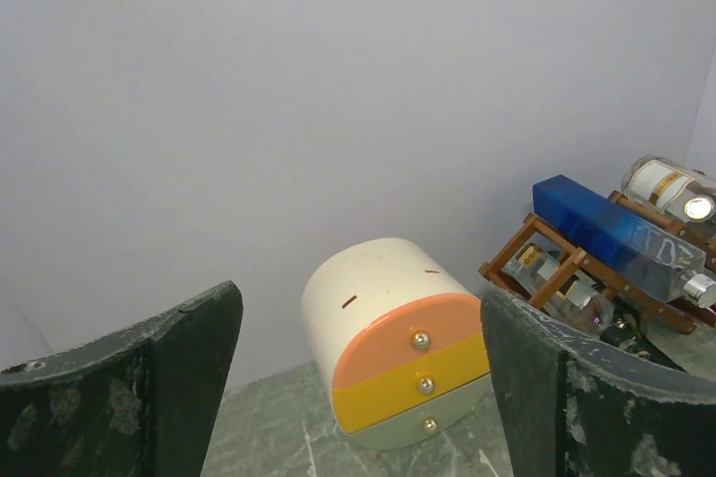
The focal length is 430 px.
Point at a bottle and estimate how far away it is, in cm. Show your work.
Location: (654, 258)
Edges: (611, 268), (640, 217)
Apparent size = sqrt((640 - 611)^2 + (268 - 217)^2) = 59 px
Real size: about 7.7 cm
Distance = focal length * real size / apparent size = 430 * 7.7 / 59 = 56.1 cm
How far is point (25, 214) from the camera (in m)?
0.528
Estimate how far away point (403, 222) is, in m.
0.721
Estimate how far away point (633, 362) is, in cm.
8.3
